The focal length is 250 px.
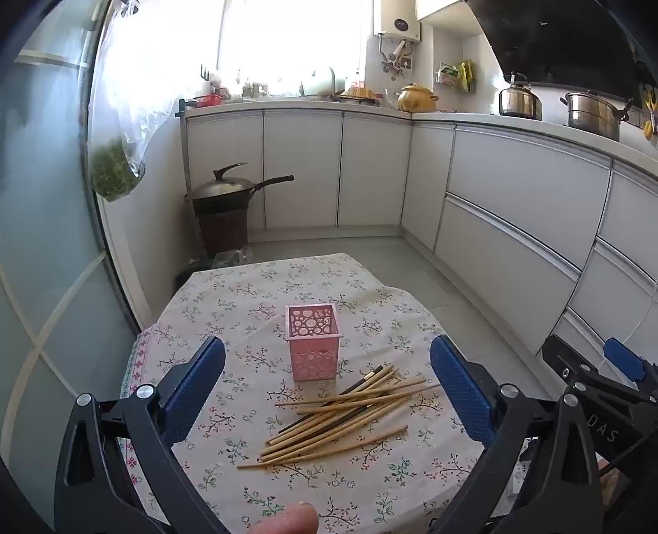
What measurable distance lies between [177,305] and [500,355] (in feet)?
3.323

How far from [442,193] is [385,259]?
0.457 meters

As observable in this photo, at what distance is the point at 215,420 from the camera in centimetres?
29.1

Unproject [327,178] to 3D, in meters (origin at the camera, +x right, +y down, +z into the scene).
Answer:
(-0.008, -0.480, 1.289)

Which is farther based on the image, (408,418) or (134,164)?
(408,418)

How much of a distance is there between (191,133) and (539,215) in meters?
1.488

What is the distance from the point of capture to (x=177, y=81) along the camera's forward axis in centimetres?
74.0

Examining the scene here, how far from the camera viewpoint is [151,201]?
0.722 m

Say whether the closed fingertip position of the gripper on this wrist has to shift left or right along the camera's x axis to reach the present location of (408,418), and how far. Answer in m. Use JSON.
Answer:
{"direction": "right", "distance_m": 0.116}

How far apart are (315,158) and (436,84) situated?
1.059m

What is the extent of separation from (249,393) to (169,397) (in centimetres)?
32.5

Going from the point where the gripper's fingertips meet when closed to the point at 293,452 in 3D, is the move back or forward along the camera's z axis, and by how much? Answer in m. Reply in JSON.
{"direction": "forward", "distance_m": 0.132}

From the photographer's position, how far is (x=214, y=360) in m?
0.096

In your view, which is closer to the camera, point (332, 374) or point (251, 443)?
point (251, 443)

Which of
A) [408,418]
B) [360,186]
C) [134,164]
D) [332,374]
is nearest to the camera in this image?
[134,164]

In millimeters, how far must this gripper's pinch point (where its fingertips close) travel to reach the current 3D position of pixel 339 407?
256

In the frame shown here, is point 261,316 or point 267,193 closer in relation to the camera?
point 261,316

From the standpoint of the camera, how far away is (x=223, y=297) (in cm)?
54.0

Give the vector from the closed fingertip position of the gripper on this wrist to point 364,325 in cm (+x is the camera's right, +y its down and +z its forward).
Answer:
(6.9, 7.8, 36.5)

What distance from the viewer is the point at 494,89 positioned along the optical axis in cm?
104.4

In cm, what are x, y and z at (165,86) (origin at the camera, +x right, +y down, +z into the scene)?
(-28.5, -31.6, 28.2)

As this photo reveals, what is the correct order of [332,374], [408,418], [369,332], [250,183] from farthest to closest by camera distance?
[250,183] > [369,332] > [332,374] > [408,418]

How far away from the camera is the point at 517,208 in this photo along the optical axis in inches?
25.80

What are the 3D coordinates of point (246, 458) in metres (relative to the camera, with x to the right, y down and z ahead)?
(-0.108, 0.247, 0.250)

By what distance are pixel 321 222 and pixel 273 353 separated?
1.081 meters

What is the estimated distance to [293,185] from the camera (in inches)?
49.93

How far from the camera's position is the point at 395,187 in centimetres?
138.8
